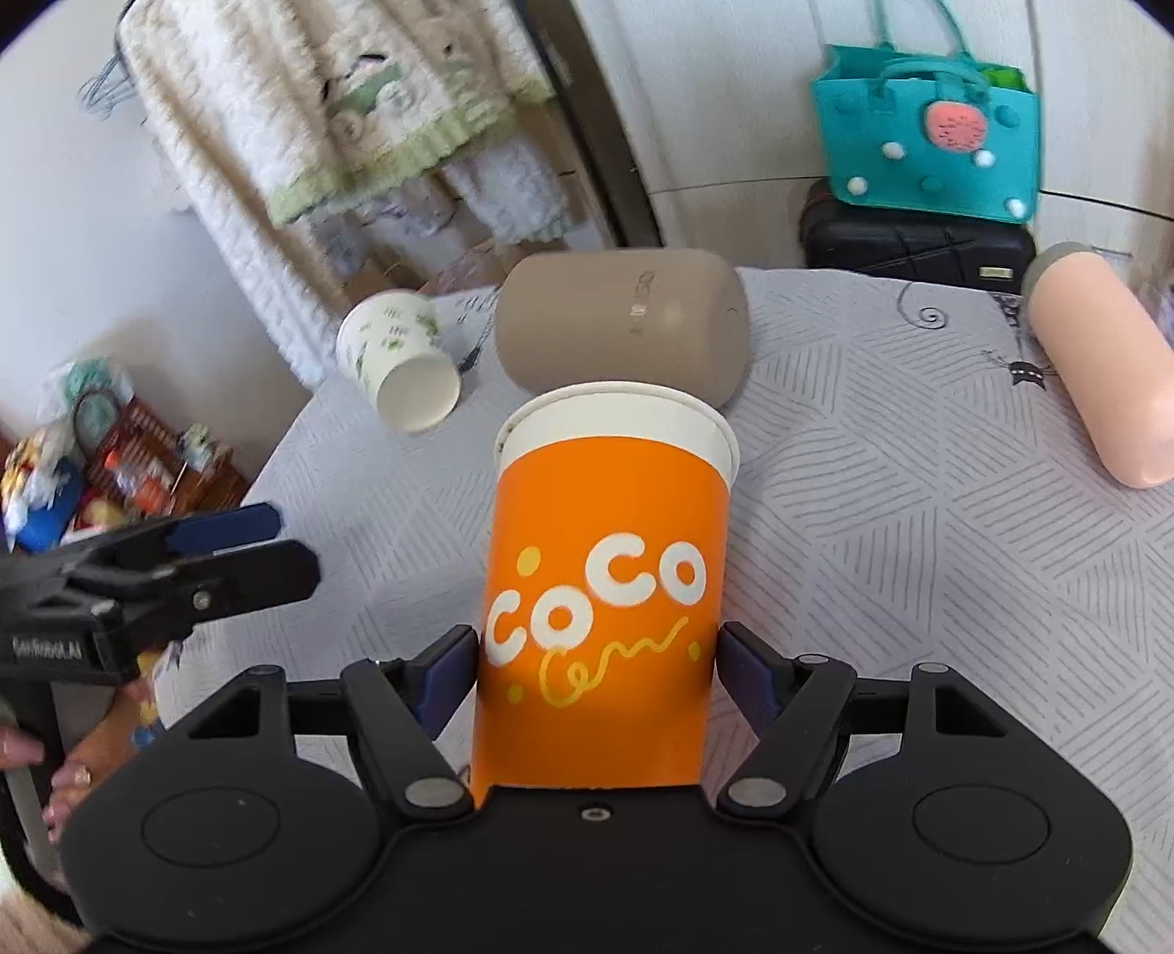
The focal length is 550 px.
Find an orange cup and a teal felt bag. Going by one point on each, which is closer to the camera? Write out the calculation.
Orange cup: pixel (613, 475), depth ~ 13.8 cm
Teal felt bag: pixel (927, 133), depth ~ 44.7 cm
Comparison: 13.8 < 44.7
Closer: orange cup
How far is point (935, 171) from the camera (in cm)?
48.9
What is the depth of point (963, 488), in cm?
18.7
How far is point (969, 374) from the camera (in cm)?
21.6
